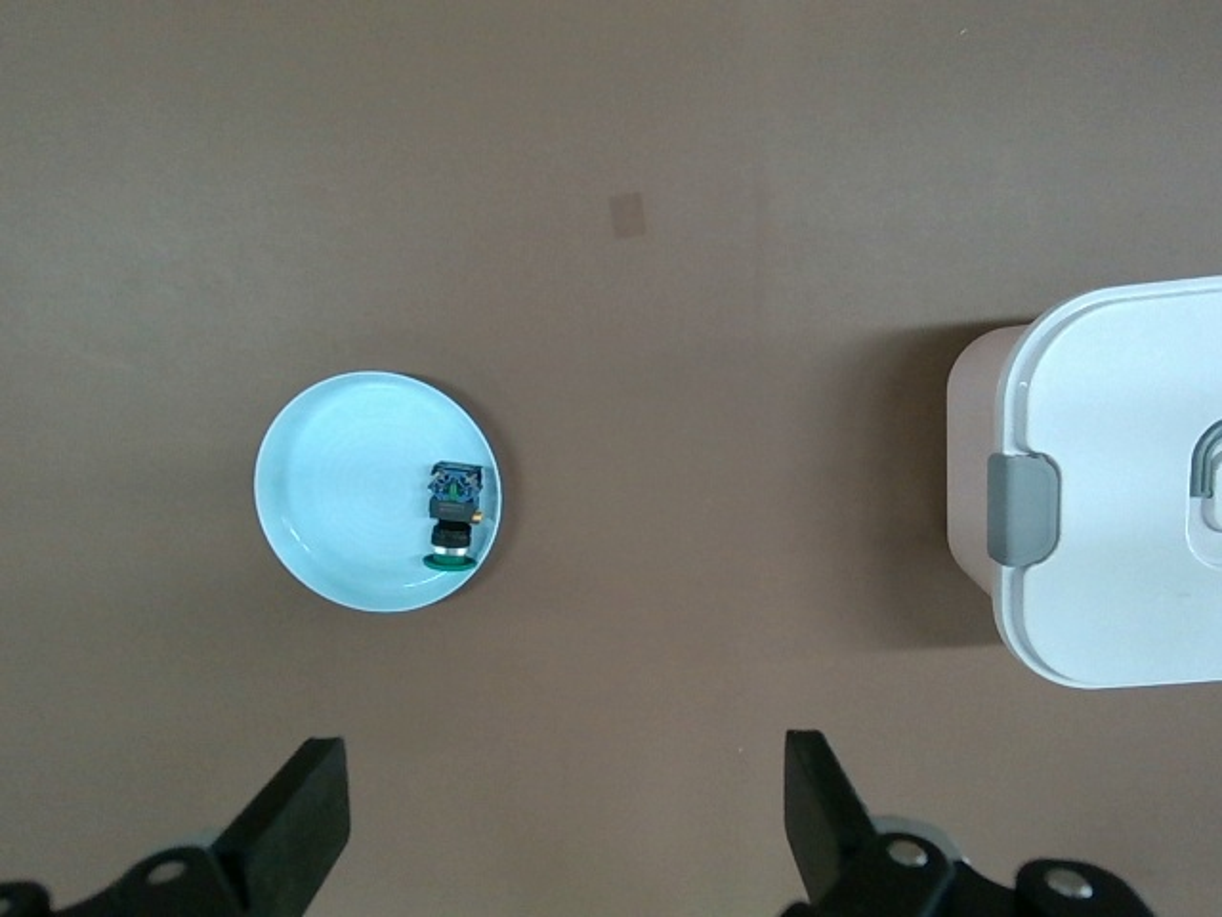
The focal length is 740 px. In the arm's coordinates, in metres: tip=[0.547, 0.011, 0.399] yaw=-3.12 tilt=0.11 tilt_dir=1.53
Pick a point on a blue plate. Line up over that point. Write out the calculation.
Blue plate: pixel (350, 453)
Spot straight below the gripper: (606, 442)
Offset right in the picture ≈ -0.195 m
Offset up in the picture ≈ -0.003 m
Picture right, in the arm's axes = (cos(yaw), sin(yaw)) = (cos(-3.12), sin(-3.12)) = (-1.000, -0.022)
Picture up, in the arm's axes = (-sin(yaw), cos(yaw)) = (0.022, -1.000)
Move = offset right · picture right + offset up · picture up = -0.195 · (-1.000, -0.022) + (-0.003) · (0.022, -1.000) = (0.195, 0.007) m
New position = tip + move = (0.547, 0.011) + (0.195, 0.007) = (0.742, 0.018) m
Distance to move = √(0.195² + 0.007²) = 0.195 m
Lined up already (within 0.02 m)? 0.195 ≥ 0.02, so no
